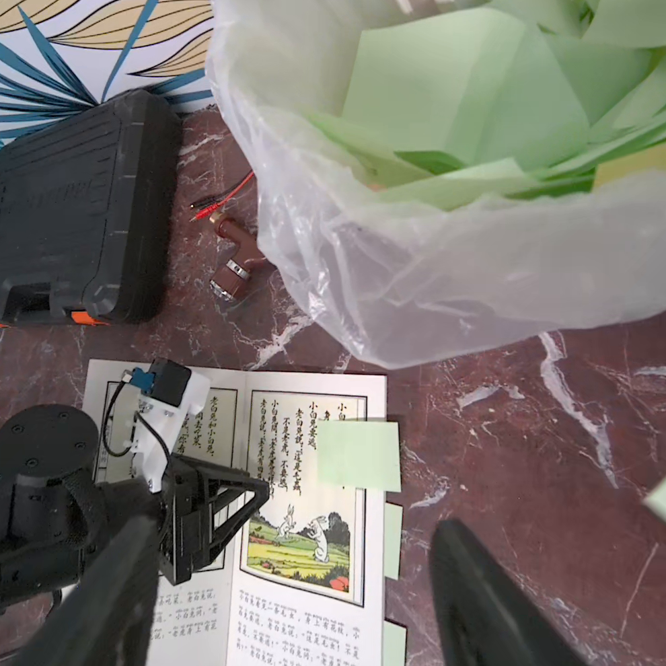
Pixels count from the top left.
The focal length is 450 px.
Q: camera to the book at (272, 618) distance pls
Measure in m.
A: The book at (272, 618) sits about 0.414 metres away.
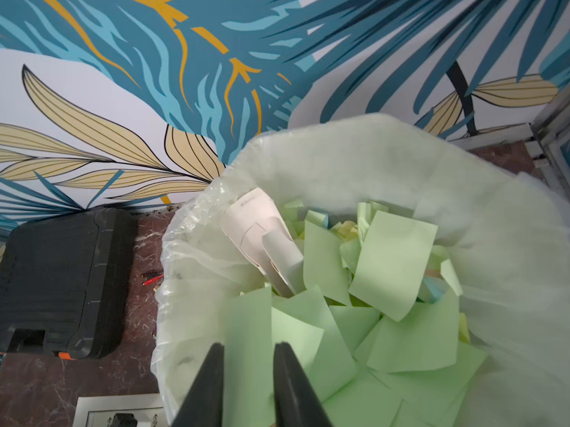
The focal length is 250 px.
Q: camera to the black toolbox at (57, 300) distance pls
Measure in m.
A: The black toolbox at (57, 300) sits about 0.513 metres away.
